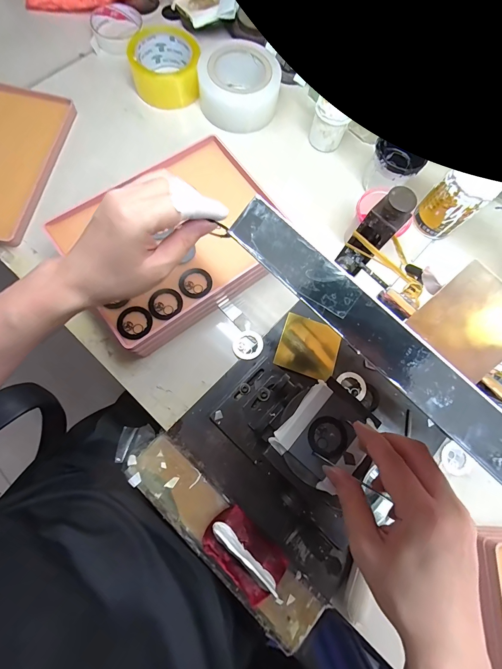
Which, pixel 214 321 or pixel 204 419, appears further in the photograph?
pixel 214 321

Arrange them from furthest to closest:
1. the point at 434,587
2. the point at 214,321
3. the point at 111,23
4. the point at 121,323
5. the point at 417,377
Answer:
the point at 111,23
the point at 214,321
the point at 121,323
the point at 434,587
the point at 417,377

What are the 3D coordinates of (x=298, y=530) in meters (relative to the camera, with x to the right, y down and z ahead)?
(0.053, 0.217, 0.340)

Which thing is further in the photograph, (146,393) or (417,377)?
(146,393)

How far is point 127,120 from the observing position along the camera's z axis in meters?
0.481

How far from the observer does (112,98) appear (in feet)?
1.534

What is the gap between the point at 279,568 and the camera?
313mm

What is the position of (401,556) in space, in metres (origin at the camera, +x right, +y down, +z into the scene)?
(0.098, 0.145, 0.202)

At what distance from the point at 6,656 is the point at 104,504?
0.178 metres

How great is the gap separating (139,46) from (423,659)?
0.739 meters

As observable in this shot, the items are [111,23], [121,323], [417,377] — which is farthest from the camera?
[111,23]

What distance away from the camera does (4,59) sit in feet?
2.029

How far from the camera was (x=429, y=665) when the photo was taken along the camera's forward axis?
0.189 metres

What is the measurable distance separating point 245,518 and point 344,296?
29.1 centimetres

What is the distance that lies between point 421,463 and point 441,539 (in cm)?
5.0

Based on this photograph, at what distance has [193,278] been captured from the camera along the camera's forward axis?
361 millimetres

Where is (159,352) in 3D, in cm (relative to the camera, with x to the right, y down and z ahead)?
(-11.4, 2.3, 38.6)

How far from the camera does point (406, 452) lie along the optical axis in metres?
0.241

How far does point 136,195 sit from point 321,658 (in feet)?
3.194

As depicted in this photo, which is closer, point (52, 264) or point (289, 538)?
point (52, 264)

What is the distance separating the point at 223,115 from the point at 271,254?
0.462 metres

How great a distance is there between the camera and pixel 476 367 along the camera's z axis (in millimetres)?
240

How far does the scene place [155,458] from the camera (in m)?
0.345
